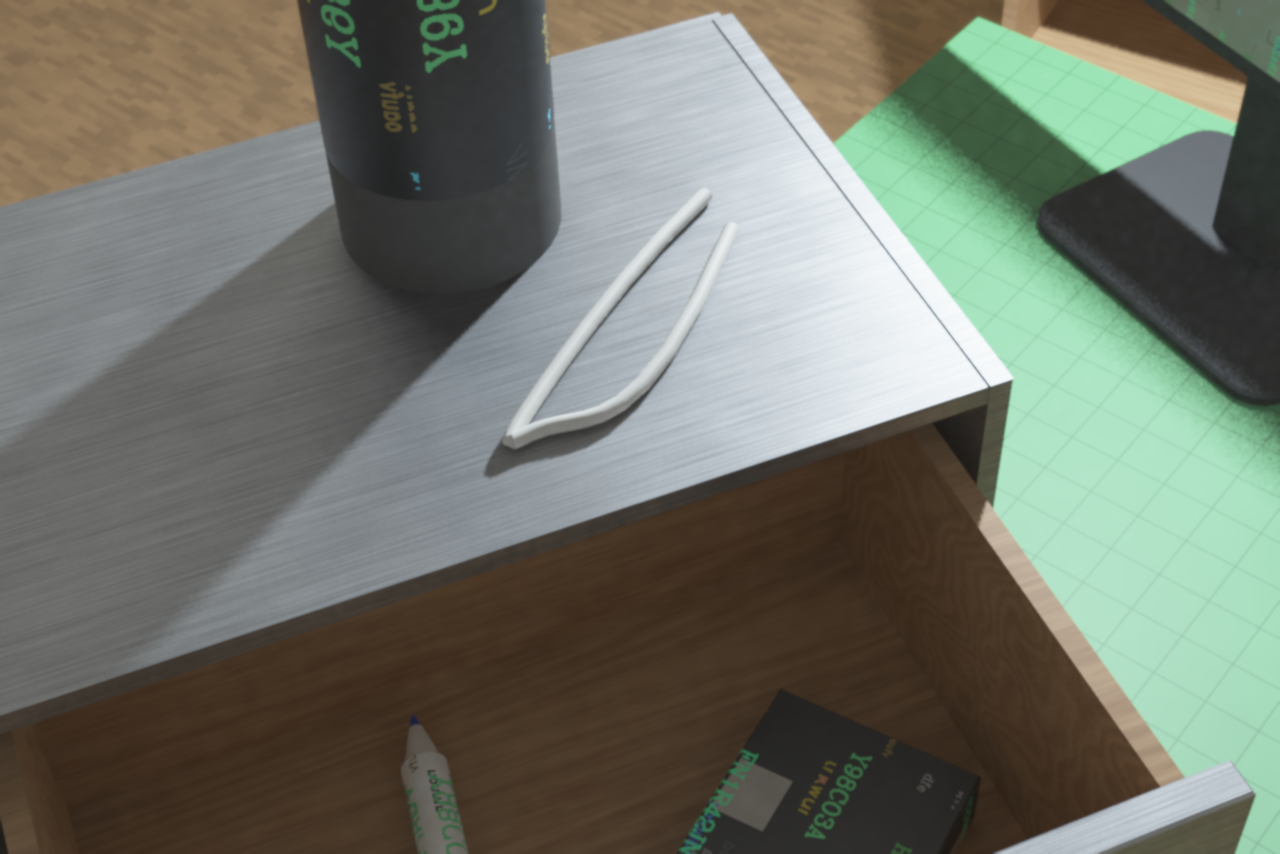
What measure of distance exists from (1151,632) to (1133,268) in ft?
0.937

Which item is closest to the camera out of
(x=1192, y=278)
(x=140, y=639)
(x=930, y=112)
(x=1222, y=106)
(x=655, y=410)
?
(x=140, y=639)

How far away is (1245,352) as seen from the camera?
1.218m

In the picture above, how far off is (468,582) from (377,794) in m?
0.080

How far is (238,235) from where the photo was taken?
2.223ft

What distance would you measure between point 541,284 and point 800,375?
9.4cm

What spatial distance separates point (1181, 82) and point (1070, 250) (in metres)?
0.607

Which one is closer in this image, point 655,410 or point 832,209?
point 655,410

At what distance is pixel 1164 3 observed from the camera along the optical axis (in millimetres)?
1233

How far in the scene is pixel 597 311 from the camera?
63.9 cm

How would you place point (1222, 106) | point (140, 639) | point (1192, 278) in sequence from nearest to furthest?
1. point (140, 639)
2. point (1192, 278)
3. point (1222, 106)

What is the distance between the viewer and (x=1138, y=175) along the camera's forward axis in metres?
1.335

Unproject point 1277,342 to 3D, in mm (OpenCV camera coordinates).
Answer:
(393, -52, 1223)

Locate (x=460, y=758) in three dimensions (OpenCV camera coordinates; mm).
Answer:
(-63, 116, 695)

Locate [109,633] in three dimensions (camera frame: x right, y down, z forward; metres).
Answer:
(-0.150, 0.059, 0.562)

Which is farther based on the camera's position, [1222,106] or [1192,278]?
[1222,106]

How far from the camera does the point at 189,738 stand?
0.686m

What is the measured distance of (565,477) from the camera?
1.960 ft

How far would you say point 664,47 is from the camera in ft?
2.439

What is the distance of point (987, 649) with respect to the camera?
0.648 m

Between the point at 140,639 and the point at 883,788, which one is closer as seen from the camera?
the point at 140,639

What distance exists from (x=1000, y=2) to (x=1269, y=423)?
1.475 meters

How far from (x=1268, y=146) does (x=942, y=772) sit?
69.4cm
